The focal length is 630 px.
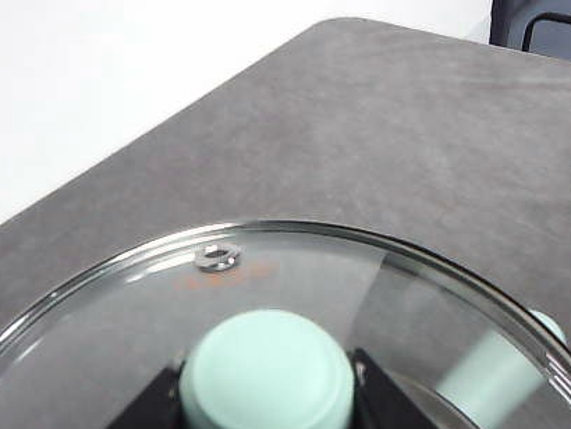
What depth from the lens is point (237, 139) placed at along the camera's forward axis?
0.639 meters

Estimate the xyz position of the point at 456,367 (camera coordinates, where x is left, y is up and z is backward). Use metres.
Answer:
(-0.046, -0.041, -0.171)

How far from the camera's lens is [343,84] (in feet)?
2.356

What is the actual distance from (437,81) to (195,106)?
270 millimetres

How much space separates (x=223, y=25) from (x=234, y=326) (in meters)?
0.640

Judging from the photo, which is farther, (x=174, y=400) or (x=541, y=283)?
(x=541, y=283)

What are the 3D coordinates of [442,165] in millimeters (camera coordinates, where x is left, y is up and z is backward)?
(-145, 46, -591)

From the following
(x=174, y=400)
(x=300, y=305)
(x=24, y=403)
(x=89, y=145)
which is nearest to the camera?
(x=174, y=400)

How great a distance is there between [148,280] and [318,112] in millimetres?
515

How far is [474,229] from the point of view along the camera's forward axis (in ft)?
1.710

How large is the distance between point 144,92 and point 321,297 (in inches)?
20.01

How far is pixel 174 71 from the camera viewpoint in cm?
66.9

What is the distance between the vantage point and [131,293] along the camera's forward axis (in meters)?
0.177

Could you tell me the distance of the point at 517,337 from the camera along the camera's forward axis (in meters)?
0.167

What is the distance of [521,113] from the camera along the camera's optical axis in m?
0.650

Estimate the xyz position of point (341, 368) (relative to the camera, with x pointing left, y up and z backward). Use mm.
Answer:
(-9, -26, -106)

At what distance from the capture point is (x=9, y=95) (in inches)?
20.57

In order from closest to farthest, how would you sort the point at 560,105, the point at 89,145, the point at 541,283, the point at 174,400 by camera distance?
the point at 174,400
the point at 541,283
the point at 89,145
the point at 560,105

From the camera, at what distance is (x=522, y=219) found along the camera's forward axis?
1.730 feet

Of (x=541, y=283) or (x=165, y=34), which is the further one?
(x=165, y=34)

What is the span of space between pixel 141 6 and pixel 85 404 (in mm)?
517

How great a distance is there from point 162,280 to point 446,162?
1.500 feet
